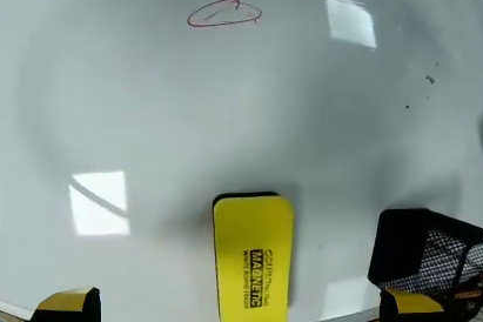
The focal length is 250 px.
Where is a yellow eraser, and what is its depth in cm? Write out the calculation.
Location: (253, 225)
Endpoints: (217, 267), (290, 265)
Apparent span = √((290 - 217)² + (267 - 265)²) = 73 px
True span ≈ 4.8 cm
Distance from the camera = focal length · true span / apparent span = 250 · 4.8 / 73 = 16.4 cm
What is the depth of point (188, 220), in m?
0.171
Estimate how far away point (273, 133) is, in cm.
17.0
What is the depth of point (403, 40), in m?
0.172
